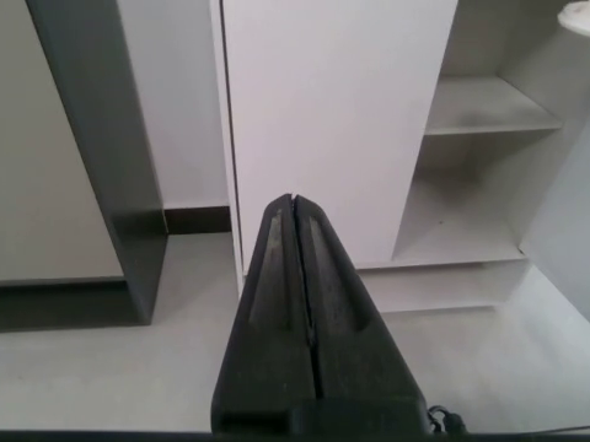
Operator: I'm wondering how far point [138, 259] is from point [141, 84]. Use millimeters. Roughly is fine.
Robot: roughly 342 mm
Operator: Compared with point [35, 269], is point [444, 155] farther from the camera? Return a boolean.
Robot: True
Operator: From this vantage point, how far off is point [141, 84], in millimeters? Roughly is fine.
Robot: Depth: 763 mm.
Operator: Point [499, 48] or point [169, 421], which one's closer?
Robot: Closer: point [169, 421]
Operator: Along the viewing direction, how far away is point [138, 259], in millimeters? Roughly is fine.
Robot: The camera is 726 mm from point [138, 259].
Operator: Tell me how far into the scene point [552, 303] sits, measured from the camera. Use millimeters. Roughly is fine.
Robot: Estimated at 872 mm.
